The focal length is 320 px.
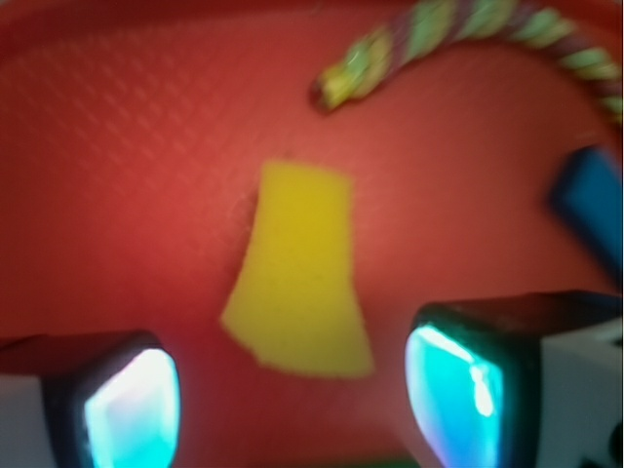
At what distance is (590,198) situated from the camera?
0.115 metres

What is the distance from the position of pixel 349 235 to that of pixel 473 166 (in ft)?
0.191

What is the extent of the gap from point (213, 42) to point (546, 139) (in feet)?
0.466

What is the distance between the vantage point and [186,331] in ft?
0.368

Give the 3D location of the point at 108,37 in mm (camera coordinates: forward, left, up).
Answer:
(114, 71, 76)

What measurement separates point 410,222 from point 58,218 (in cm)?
13.0

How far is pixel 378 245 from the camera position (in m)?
0.120

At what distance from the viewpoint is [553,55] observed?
0.427ft

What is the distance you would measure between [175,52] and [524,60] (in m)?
0.146

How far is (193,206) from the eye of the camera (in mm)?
115

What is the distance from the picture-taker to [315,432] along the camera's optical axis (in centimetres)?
11.4

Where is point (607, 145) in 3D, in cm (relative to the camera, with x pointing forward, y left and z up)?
(13.2, -14.3, 4.3)

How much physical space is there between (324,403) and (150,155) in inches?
4.31

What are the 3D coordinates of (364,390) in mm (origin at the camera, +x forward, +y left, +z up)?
(116, -25, -56)

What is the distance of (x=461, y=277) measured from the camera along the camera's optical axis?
0.122m

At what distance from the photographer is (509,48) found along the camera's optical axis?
0.424 ft

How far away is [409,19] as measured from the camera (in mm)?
116

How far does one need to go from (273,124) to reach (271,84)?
0.016 meters
